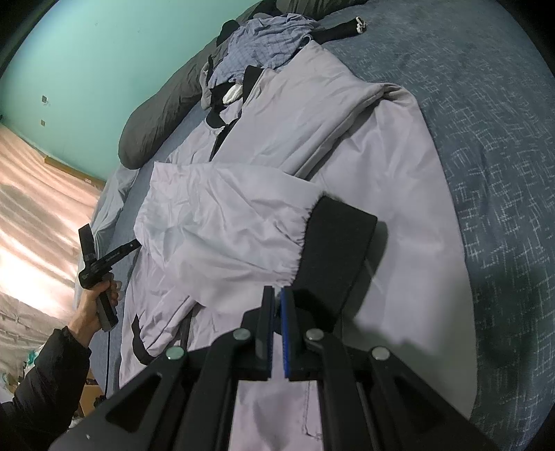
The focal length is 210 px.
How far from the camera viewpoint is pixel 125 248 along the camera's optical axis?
13.80 inches

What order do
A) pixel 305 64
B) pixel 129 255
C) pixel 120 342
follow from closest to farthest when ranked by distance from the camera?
pixel 305 64 → pixel 120 342 → pixel 129 255

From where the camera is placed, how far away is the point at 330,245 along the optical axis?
121mm

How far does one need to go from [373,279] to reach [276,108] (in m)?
0.23

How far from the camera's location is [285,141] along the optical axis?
0.616 ft

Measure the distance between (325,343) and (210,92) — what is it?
0.73 m

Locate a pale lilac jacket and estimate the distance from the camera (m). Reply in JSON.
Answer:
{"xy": [363, 166], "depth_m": 0.143}

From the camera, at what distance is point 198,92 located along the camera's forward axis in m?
0.67

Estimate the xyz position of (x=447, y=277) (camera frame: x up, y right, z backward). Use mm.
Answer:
(-19, 85, -80)

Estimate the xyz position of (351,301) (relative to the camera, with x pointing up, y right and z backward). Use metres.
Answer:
(-0.036, 0.043, -0.115)

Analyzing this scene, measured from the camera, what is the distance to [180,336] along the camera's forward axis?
20.6 centimetres

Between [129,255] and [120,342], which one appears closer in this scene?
[120,342]

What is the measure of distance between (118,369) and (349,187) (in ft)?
1.95

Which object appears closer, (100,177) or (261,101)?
(261,101)

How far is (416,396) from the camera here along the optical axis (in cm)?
4.3

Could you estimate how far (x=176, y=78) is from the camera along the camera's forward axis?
0.68m

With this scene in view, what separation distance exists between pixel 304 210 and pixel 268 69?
0.37 m

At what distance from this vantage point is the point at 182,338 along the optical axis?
0.648 feet
